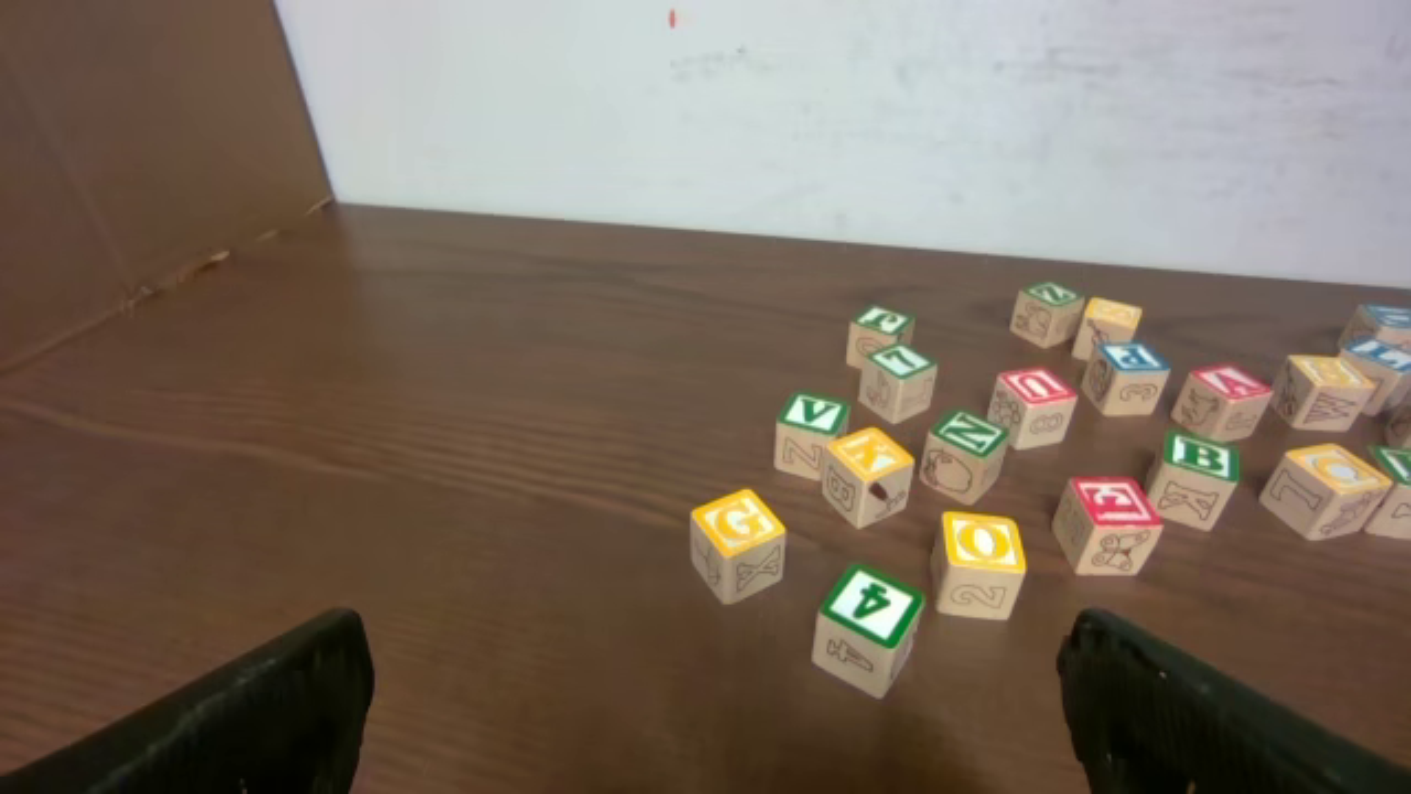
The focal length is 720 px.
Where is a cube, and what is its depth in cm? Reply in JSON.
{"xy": [865, 629], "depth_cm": 25.2}
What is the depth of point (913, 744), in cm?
24.8
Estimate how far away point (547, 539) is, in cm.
32.9
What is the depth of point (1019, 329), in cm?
47.4
